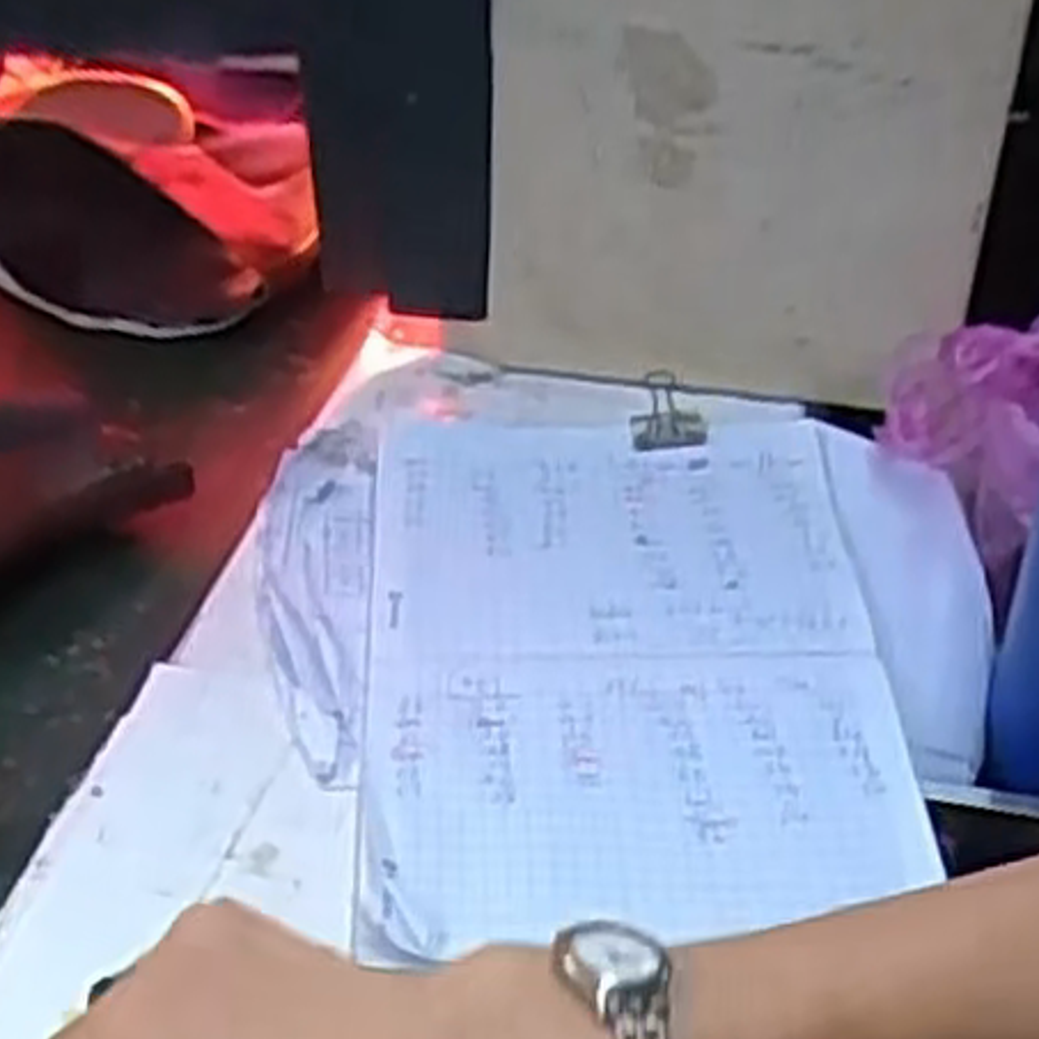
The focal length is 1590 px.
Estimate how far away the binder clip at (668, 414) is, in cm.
75.9
